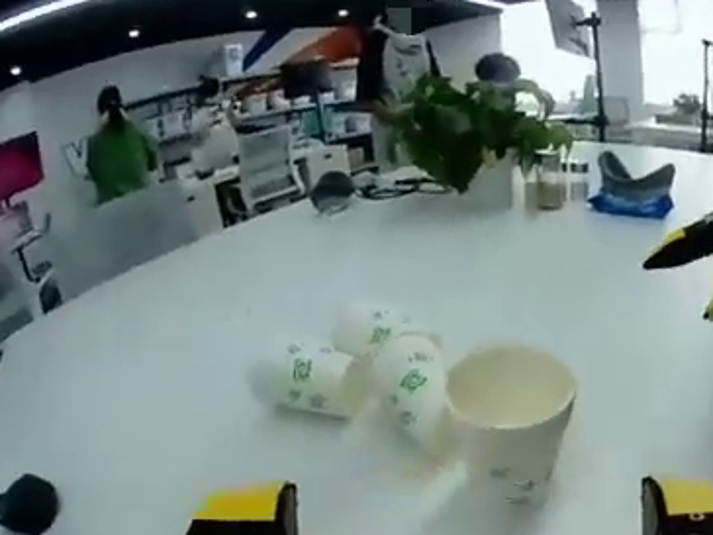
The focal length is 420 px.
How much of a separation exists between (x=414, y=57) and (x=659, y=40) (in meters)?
4.483

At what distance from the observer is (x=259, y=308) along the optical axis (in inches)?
24.31

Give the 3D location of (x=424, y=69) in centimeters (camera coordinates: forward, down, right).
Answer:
(175.3, -91.5, 26.5)

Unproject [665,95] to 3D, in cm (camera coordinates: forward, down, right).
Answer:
(386.7, -232.9, 372.0)

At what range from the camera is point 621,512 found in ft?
0.632

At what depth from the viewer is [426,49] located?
1730mm

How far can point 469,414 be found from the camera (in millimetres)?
232

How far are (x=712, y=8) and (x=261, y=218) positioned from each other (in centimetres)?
566.8

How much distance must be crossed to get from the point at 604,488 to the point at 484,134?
70.0cm

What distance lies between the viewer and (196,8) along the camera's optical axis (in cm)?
406.9

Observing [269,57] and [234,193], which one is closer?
[234,193]

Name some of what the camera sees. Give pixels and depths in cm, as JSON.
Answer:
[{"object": "white bench", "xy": [185, 332], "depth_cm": 59.7}]

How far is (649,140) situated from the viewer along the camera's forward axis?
2.726m

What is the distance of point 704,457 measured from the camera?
0.199 m

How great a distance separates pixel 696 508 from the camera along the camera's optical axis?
60 mm

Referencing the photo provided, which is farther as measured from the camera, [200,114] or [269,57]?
[269,57]

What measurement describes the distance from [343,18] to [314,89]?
100.88 inches

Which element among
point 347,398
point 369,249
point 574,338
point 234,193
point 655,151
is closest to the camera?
point 347,398
